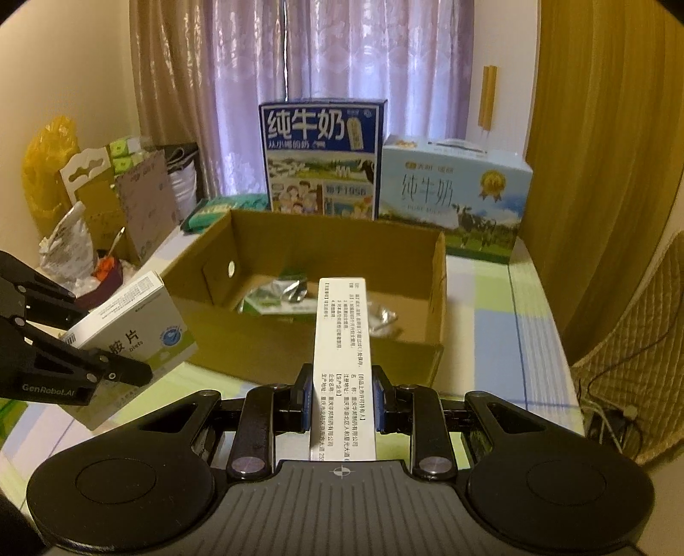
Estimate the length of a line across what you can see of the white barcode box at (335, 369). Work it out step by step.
Real size ≈ 2.3 cm
Edge pixels: (313, 369), (371, 369)
Size in pixels = 371 − 313 = 58 px
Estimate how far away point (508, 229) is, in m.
0.536
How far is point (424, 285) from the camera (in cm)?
48.8
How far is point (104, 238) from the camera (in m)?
1.054
